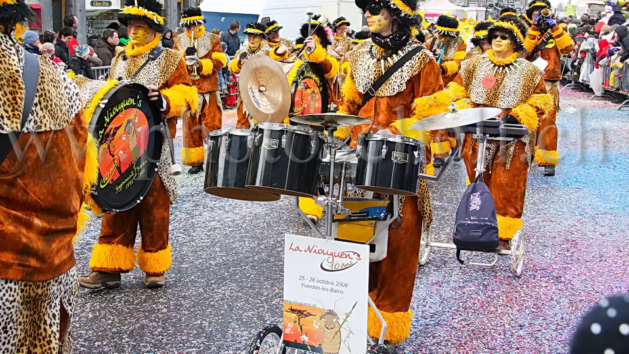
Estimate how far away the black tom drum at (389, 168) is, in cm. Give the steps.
Opposite edges: (357, 164), (420, 164)
Real span ≈ 30.6 cm
Span in pixels = 420 - 357 = 63 px
Focal length ≈ 690 px
Depth = focal length * real span / span in pixels = 690 * 30.6 / 63 = 335.1 cm
